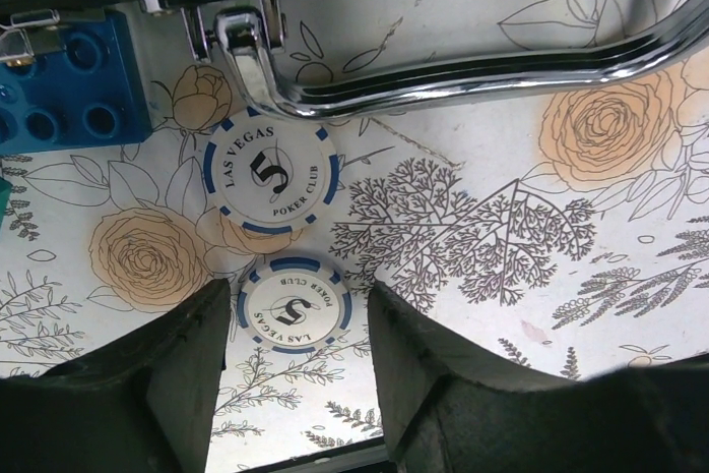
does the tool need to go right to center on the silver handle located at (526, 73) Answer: Yep.
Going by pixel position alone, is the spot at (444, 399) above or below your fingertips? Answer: Below.
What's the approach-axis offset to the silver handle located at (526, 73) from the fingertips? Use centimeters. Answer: 2.0 cm.
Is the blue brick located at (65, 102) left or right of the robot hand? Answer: Left.
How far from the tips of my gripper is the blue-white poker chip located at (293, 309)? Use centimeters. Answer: 1.0 cm.
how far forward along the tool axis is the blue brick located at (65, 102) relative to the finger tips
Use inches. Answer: 0.6 in.
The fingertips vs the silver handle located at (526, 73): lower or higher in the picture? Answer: Lower.
